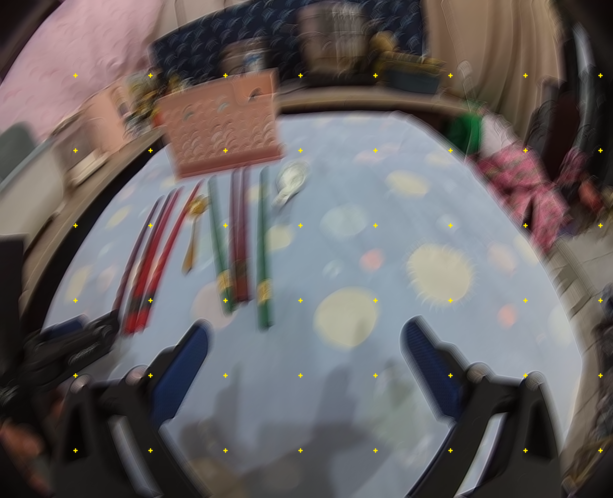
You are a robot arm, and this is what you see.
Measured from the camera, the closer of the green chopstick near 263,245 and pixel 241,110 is the green chopstick near 263,245.
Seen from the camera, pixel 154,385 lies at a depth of 2.4 in.
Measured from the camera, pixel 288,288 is 7.6 in away.
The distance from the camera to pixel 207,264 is 8.6 in.
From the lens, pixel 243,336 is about 6.6 in away.
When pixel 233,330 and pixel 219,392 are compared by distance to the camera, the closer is pixel 219,392.
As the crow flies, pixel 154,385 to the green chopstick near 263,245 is 6.8 in.
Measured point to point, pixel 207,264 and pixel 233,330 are 3.1 in apart.
